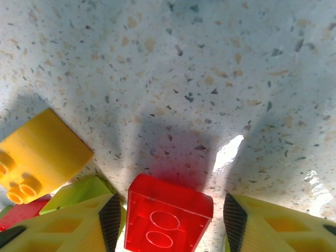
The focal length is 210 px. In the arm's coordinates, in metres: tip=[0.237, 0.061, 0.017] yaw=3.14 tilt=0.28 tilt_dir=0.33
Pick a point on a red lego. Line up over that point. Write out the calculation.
Red lego: pixel (167, 215)
Spot straight below the gripper: (171, 204)
Error right in the picture ≈ 0.000 m
Error up in the picture ≈ 0.000 m
Picture right, in the arm's axes = (cos(yaw), sin(yaw)) = (cos(3.14), sin(3.14)) = (-1.000, 0.002)
Picture up, in the arm's axes = (-sin(yaw), cos(yaw)) = (-0.002, -1.000)
Move = error right * picture right + error up * picture up = 0.000 * (-1.000, 0.002) + 0.000 * (-0.002, -1.000) = (0.000, 0.000) m
Target = tip + move = (0.237, 0.061) + (0.000, 0.000) = (0.237, 0.061) m
Length of the move = sqrt(0.000^2 + 0.000^2) = 0.000 m
Already lined up (within 0.02 m)? 0.000 < 0.02, so yes
